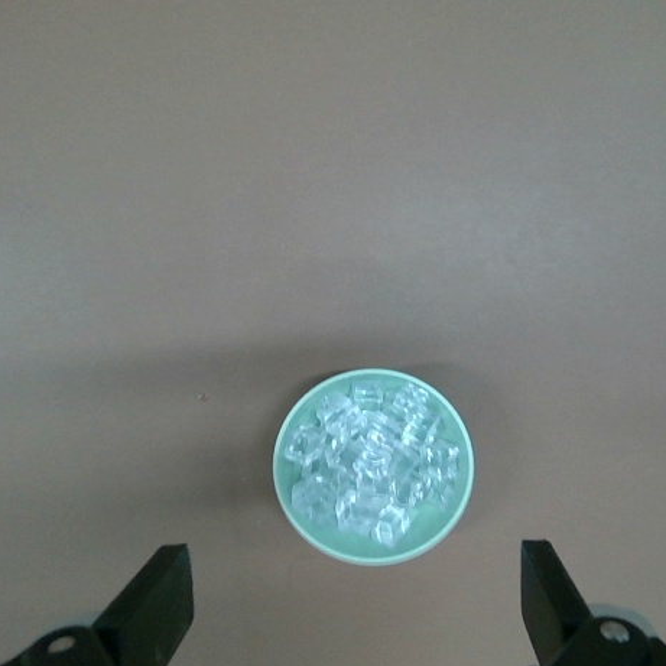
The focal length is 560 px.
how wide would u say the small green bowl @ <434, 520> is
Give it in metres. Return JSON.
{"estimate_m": 0.135}
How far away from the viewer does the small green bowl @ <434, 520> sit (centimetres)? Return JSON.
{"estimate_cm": 38.6}
